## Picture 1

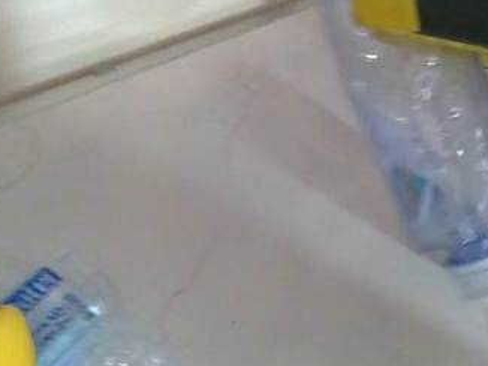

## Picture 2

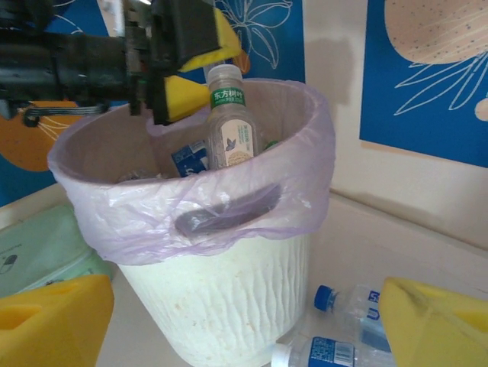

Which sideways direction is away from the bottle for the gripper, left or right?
left
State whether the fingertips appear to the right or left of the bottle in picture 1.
left
